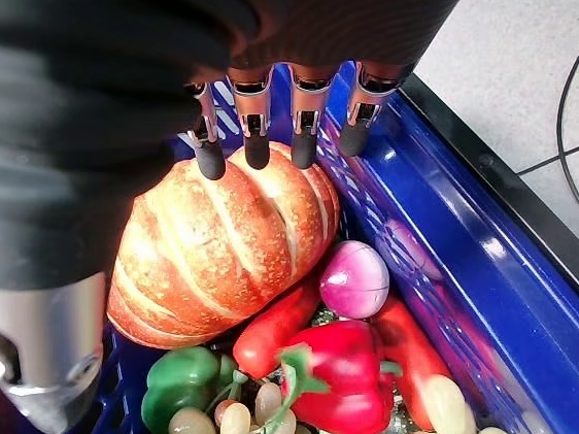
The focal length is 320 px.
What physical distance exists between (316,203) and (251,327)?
102mm

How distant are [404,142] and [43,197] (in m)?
0.15

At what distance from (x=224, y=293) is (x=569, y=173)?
1.750 ft

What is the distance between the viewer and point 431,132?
0.508 ft

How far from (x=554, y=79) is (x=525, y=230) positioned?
0.57m

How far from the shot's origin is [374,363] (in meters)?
0.20

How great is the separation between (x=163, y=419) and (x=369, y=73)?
260 millimetres

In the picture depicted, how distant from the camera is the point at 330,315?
0.26 m

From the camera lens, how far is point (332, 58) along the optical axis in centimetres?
8.7

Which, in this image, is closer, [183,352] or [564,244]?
[564,244]

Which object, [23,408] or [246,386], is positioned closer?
[23,408]

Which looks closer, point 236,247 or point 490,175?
point 490,175

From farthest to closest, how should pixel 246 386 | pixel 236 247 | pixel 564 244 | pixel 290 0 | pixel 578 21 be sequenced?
pixel 578 21 → pixel 246 386 → pixel 236 247 → pixel 564 244 → pixel 290 0

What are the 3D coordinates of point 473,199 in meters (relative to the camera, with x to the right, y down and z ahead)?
(0.077, -0.007, 0.142)

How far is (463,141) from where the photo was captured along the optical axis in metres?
0.15

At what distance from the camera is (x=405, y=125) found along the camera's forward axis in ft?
0.53

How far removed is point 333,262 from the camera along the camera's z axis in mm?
243

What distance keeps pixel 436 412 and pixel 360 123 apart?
180mm

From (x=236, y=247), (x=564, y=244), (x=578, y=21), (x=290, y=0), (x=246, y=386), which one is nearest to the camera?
(x=290, y=0)

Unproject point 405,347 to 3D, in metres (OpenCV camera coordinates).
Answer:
(0.081, 0.092, 0.229)

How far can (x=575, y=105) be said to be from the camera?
522mm

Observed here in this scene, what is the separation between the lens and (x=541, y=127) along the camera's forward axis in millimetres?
524

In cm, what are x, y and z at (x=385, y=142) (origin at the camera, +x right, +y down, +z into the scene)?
(4.8, -3.7, 16.7)
